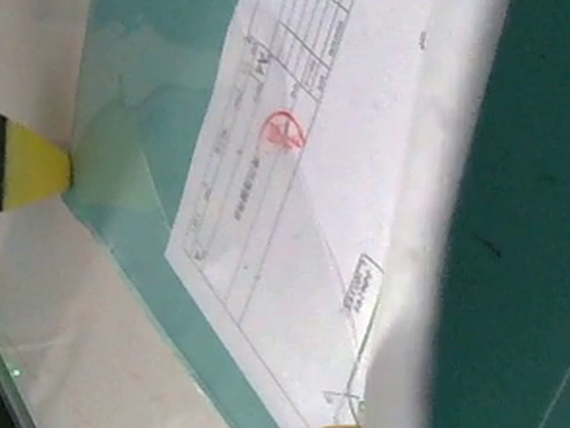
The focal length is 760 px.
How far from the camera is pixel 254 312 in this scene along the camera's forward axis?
0.761 ft

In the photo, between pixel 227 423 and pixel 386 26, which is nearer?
pixel 386 26

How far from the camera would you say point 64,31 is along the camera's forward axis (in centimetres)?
32.8

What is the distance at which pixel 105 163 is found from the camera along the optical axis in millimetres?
306

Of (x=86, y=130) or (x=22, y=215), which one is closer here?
(x=86, y=130)

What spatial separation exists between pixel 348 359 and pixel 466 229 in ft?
0.18

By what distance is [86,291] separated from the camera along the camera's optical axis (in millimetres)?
335

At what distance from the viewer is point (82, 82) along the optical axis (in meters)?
0.32

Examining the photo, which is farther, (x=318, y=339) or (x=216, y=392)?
(x=216, y=392)

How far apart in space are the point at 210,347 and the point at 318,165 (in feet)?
0.28

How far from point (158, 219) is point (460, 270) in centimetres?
13.9

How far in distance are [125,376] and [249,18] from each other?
161mm

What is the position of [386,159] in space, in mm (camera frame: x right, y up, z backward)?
(24, 13, -180)

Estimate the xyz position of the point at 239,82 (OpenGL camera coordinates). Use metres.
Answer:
(-0.013, 0.039, -0.228)

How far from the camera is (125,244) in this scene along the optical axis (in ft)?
0.99

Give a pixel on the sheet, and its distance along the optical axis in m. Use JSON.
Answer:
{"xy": [318, 18], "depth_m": 0.197}

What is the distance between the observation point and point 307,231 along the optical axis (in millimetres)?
209

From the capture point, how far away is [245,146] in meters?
0.23
